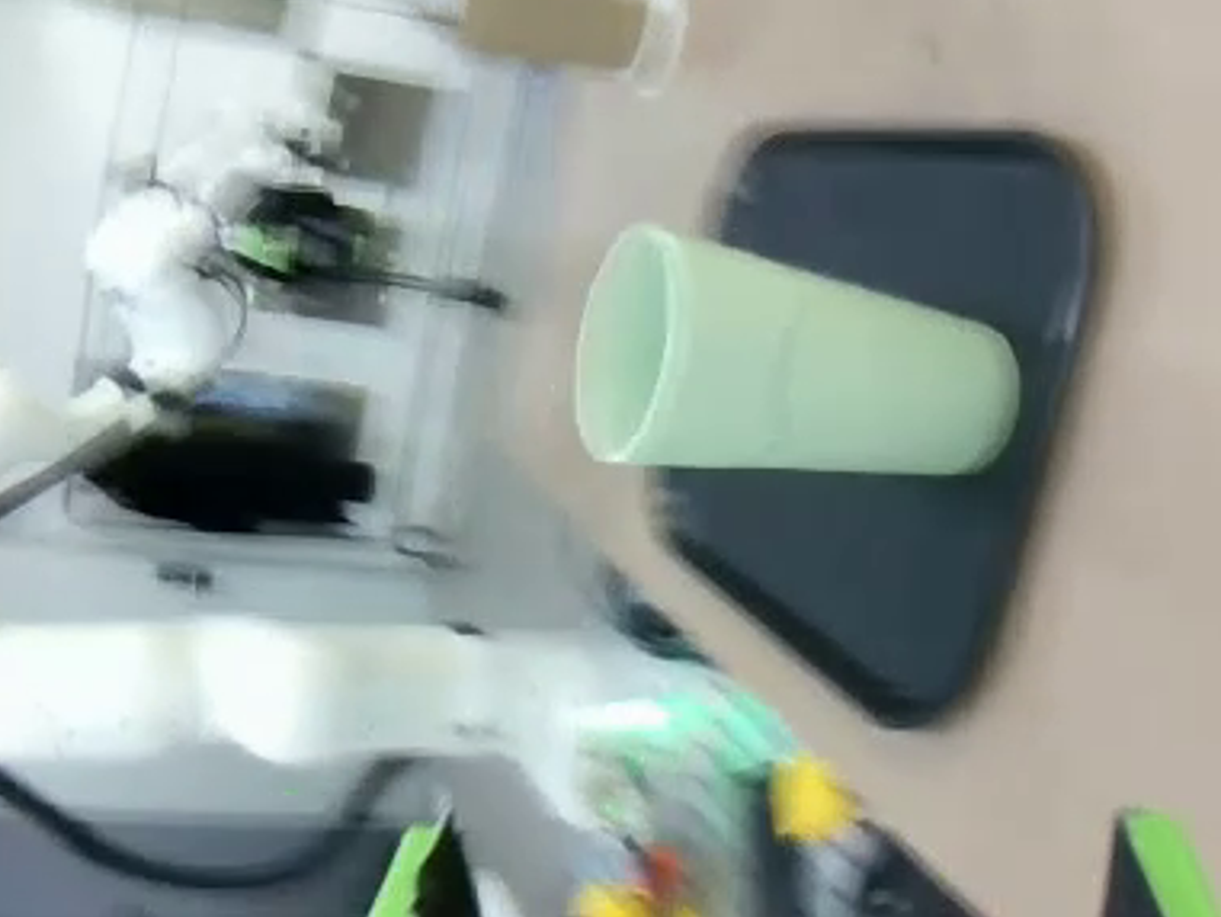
The mint cup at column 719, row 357 is the target; the vertical direction the black tray at column 882, row 575 needs to travel in the image is up.
To reach the horizontal middle of the picture, the black tray at column 882, row 575 must slide left.
